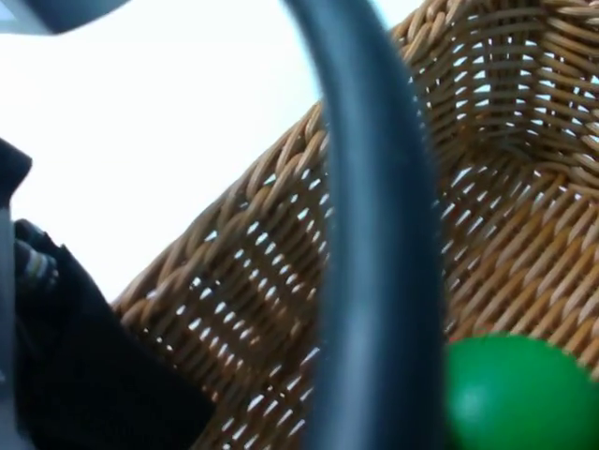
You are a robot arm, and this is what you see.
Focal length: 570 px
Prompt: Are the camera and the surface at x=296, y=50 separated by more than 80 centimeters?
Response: No.

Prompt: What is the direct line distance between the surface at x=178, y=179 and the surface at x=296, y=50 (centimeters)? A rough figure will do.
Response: 11 centimeters.

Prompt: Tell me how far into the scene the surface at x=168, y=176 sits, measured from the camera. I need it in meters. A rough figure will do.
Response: 0.31 meters.

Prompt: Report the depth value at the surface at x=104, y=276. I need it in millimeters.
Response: 286 millimeters.

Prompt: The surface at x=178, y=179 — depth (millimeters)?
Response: 306 millimeters.

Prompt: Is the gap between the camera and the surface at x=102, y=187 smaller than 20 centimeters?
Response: No.

